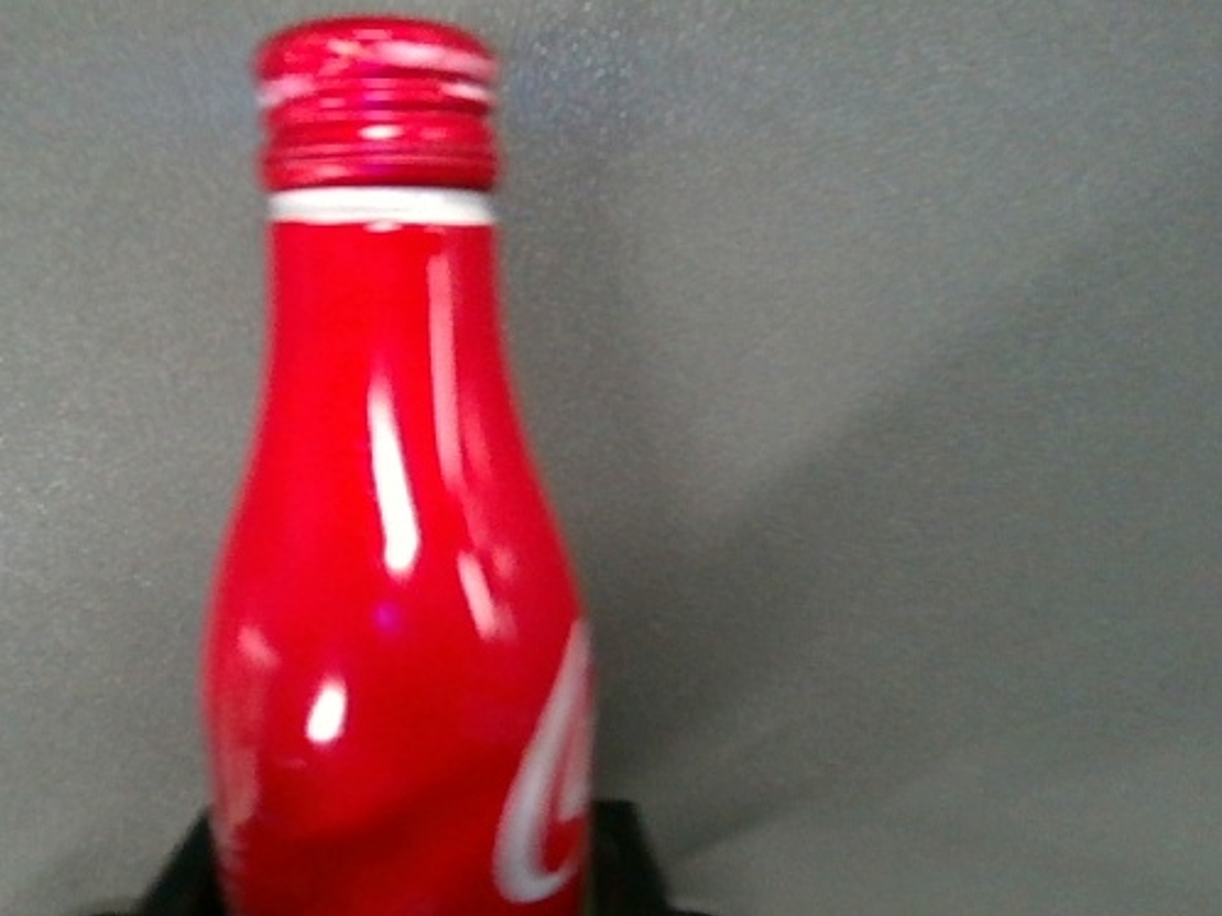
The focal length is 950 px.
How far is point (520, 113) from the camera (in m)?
0.132
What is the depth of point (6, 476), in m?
0.146
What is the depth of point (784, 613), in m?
0.148
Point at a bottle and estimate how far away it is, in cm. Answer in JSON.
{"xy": [397, 642], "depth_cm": 10.9}
